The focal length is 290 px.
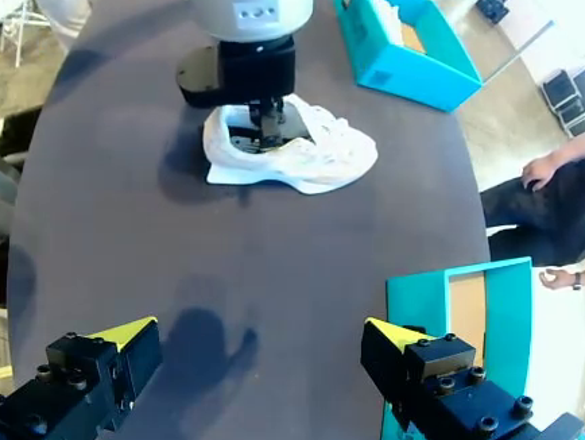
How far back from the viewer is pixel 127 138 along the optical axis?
0.39 m

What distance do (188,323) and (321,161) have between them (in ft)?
0.98

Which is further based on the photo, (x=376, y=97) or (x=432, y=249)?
(x=376, y=97)

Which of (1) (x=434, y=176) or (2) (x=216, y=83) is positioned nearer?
(2) (x=216, y=83)

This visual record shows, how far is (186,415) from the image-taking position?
32.3cm

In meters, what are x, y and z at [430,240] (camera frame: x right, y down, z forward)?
(0.276, 0.041, 0.517)

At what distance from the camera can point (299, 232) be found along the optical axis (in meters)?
0.44

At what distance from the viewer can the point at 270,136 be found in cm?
27.2

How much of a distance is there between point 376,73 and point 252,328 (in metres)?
0.54

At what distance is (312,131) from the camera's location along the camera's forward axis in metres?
0.38

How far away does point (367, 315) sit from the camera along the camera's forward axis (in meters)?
0.44

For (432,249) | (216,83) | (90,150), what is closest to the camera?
(216,83)

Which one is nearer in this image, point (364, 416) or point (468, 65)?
point (364, 416)

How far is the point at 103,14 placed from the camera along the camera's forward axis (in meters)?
0.43

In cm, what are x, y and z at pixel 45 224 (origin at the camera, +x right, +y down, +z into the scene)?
(-38.5, 0.8, 32.0)

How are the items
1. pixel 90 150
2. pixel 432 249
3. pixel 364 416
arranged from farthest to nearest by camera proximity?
pixel 432 249 → pixel 364 416 → pixel 90 150

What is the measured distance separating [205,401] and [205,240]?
24.2 centimetres

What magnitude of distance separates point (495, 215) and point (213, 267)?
1.05 m

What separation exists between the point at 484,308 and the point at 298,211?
490 mm

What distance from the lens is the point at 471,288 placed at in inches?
20.38

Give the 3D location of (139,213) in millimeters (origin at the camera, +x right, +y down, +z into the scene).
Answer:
(-224, -9, 375)

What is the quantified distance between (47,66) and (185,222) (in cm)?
175.6

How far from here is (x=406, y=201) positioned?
52.0cm
